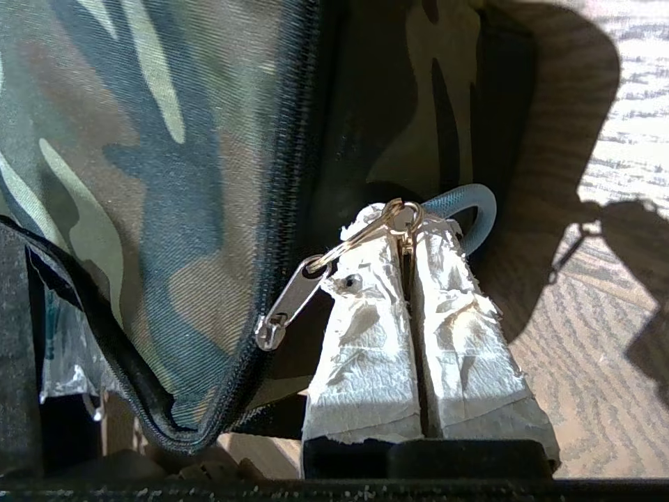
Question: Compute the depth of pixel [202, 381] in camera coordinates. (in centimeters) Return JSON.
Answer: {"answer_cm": 17.6}

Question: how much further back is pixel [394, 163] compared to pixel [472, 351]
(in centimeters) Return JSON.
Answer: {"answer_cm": 6.7}

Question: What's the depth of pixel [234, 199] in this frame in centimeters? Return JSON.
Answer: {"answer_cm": 14.6}

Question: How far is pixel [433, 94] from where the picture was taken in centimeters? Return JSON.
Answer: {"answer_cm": 15.6}

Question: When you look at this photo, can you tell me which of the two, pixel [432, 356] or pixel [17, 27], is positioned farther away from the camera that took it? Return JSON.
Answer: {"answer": "pixel [17, 27]"}

